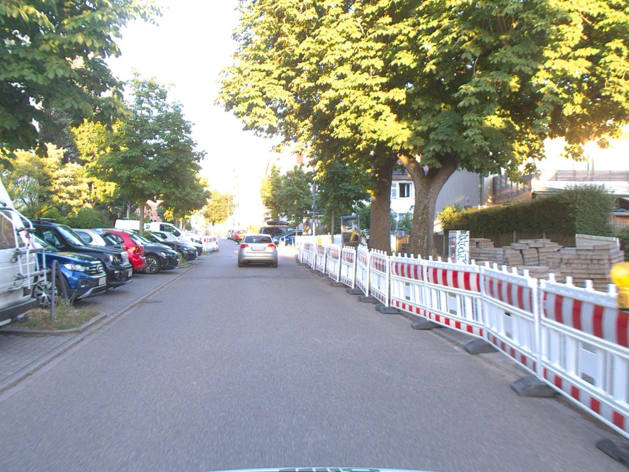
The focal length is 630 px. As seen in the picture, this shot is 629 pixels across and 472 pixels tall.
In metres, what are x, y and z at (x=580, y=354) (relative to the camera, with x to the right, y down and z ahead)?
(2.39, 1.01, 5.78)

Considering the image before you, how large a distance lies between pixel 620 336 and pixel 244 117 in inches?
636

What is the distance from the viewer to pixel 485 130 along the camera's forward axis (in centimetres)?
1806

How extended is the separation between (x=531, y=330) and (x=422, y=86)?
44.0 feet

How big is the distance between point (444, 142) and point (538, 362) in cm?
1148

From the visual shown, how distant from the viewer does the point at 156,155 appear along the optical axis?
94.3 ft

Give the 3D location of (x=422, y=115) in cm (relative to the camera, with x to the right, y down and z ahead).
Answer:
(331, -354, 1965)

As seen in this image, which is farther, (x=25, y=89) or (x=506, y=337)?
(x=25, y=89)

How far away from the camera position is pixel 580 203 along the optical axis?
19.3 m

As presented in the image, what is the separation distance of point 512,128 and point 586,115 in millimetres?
2249

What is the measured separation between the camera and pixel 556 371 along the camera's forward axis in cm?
629

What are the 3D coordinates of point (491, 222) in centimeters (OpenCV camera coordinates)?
(739, -56, 2671)

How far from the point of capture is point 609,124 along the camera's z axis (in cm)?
2185

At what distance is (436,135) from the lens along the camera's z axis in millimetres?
17553

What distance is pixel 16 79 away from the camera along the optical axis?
913 cm

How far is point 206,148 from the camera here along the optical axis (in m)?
29.8

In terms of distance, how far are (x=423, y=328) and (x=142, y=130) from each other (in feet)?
67.3

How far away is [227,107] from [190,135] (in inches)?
266

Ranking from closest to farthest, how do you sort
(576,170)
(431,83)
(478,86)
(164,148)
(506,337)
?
(506,337), (478,86), (431,83), (164,148), (576,170)

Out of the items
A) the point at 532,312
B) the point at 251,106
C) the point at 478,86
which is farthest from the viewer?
the point at 251,106

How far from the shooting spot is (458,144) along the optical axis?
17.9 m

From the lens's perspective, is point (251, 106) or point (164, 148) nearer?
point (251, 106)

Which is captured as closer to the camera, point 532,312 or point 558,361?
point 558,361
